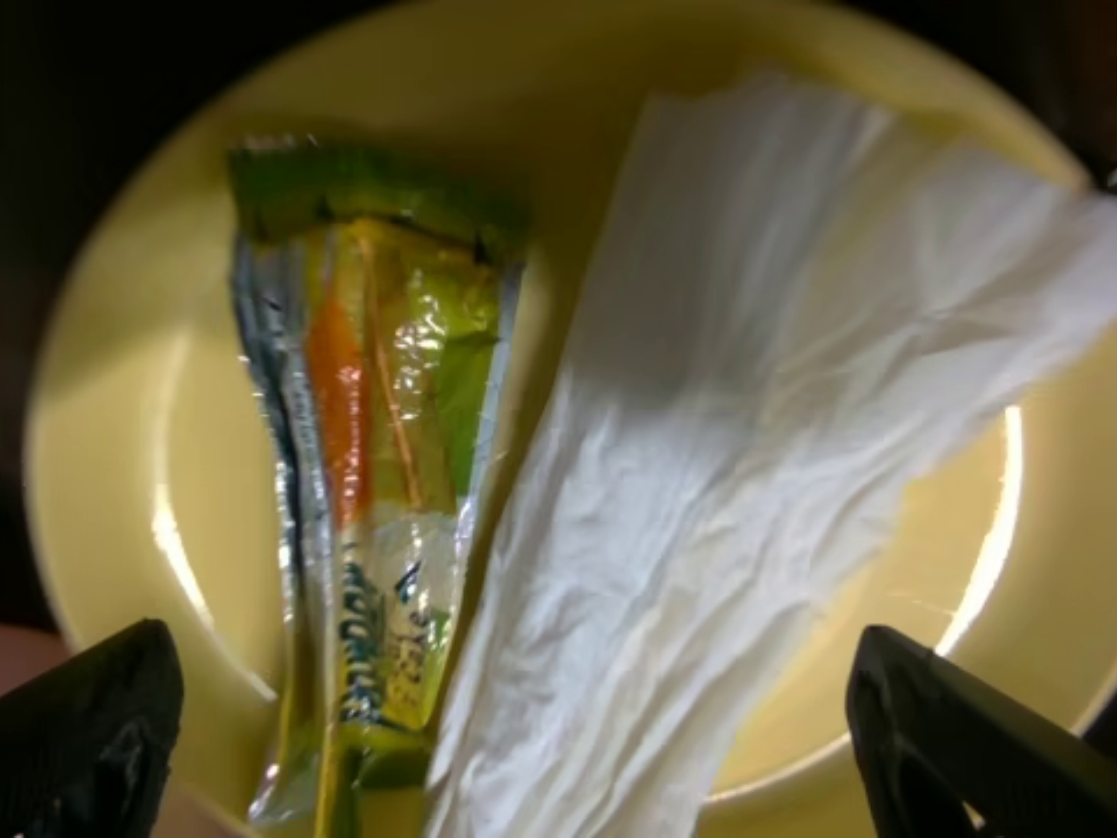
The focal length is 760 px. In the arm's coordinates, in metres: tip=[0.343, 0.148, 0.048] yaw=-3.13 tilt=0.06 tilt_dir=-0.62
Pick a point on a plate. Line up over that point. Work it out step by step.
Plate: at (1020, 571)
Spot straight below the gripper: (517, 530)
Offset right in the picture ≈ 0.094 m
Offset up in the picture ≈ -0.012 m
Picture right, in the arm's axes = (cos(yaw), sin(yaw)) = (cos(-3.13), sin(-3.13)) = (-1.000, -0.012)
Picture up, in the arm's axes = (-sin(yaw), cos(yaw)) = (0.012, -1.000)
Move = offset right × picture right + offset up × picture up = 0.094 × (-1.000, -0.012) + (-0.012) × (0.012, -1.000) = (-0.094, 0.011) m
New position = tip + move = (0.343, 0.148) + (-0.094, 0.011) = (0.249, 0.159) m
Distance to move = √((-0.094)² + 0.011²) = 0.095 m
Lined up before moving (within 0.02 m)? 0.095 ≥ 0.02, so no
